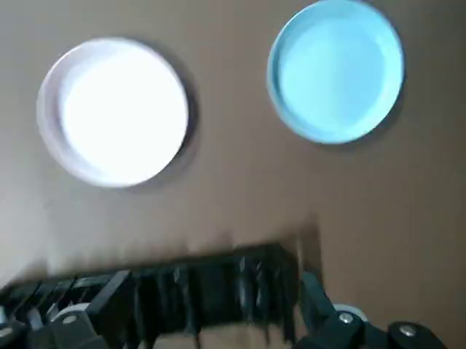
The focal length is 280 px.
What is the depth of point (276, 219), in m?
0.413
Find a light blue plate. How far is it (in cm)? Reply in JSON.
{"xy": [336, 69], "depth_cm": 38.7}
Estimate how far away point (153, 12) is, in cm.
36.4
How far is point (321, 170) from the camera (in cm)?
40.7
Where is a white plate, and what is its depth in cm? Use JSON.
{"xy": [113, 113], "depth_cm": 37.7}
